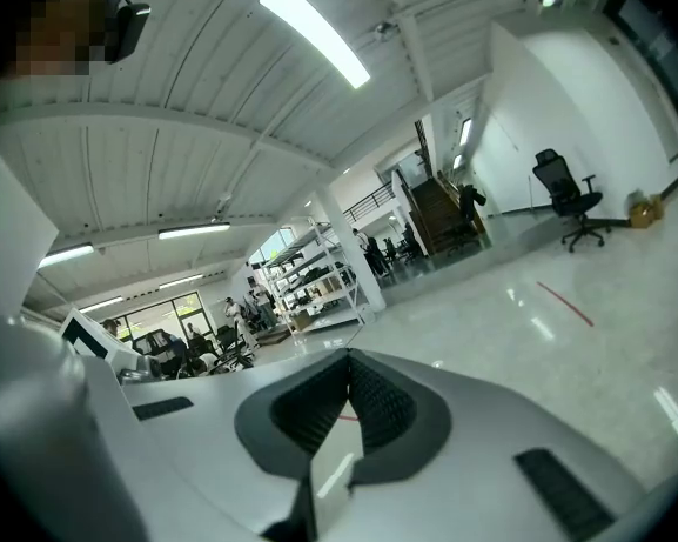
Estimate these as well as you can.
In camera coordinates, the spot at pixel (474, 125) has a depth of 274.3 cm.
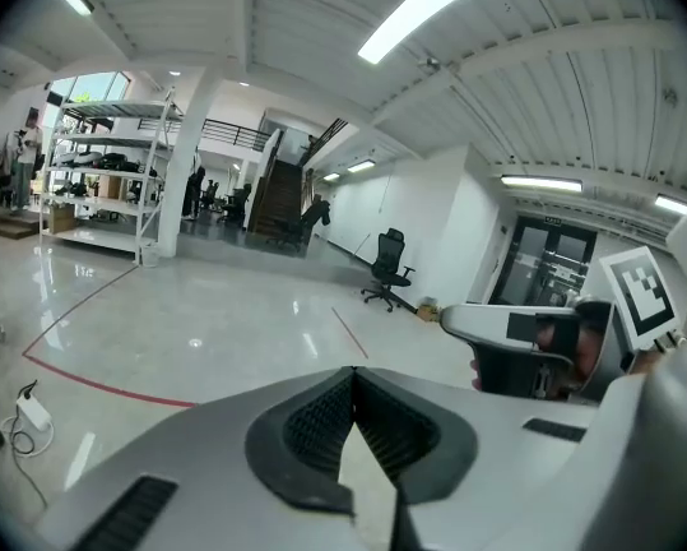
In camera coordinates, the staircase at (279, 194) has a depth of 570.1 cm.
